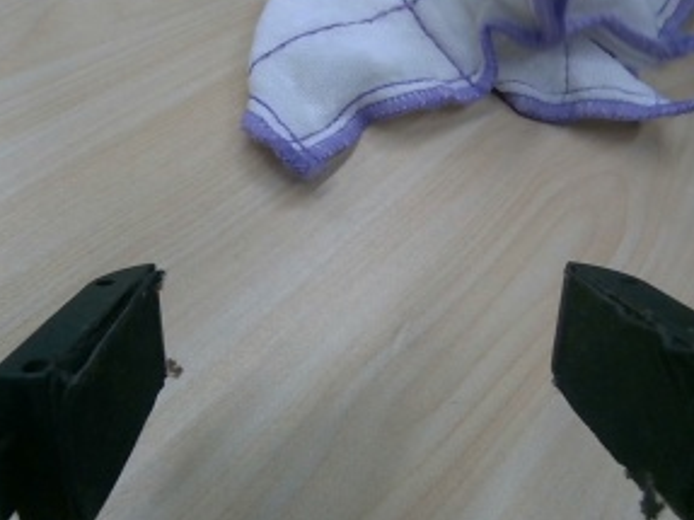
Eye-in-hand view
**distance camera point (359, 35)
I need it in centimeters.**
Approximately 19.3 cm

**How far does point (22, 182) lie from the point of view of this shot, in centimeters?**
Approximately 14.8 cm

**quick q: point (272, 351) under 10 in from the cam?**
Yes

